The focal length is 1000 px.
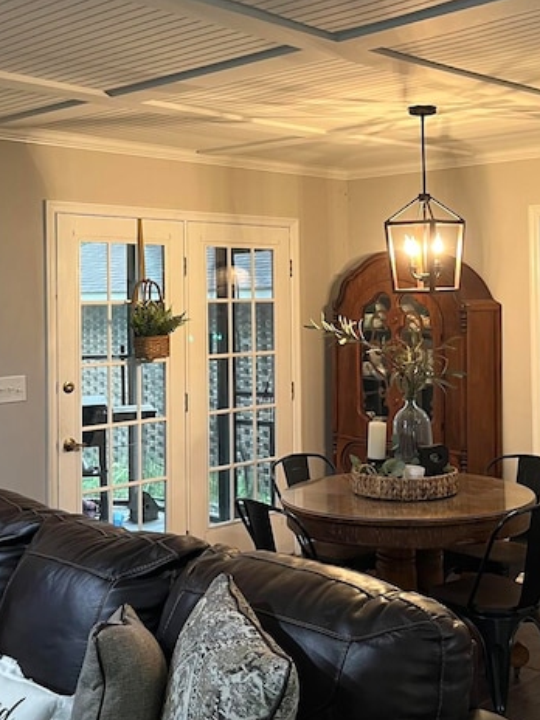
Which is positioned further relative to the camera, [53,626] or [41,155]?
[41,155]

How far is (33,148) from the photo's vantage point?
5.02 meters

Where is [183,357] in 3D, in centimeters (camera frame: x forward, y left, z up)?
(572, 49, 2)

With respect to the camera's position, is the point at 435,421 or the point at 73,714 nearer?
the point at 73,714

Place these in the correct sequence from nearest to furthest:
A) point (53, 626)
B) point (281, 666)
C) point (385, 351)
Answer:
point (281, 666), point (53, 626), point (385, 351)

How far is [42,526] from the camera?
3015 millimetres

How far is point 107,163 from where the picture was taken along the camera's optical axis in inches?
210

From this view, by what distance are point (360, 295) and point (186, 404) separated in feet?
4.60

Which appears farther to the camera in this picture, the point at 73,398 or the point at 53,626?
the point at 73,398

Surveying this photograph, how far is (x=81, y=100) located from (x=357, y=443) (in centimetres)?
302

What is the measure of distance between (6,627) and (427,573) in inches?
79.5

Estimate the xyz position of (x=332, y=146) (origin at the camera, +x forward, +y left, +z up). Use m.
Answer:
(5.59, -0.36, 1.21)

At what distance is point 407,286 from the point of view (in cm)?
488

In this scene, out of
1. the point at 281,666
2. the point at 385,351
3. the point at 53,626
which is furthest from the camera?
the point at 385,351

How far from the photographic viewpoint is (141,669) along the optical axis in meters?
1.93

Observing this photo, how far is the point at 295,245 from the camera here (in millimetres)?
6321

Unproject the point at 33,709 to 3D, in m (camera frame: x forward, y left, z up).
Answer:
(2.42, 0.55, -0.81)

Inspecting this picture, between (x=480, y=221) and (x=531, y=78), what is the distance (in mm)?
2046

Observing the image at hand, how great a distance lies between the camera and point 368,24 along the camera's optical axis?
3110 millimetres

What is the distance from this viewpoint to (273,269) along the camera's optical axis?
6.21 meters

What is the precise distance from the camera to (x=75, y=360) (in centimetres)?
522

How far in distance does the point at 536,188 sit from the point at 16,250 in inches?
112

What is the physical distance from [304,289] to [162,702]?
15.0ft
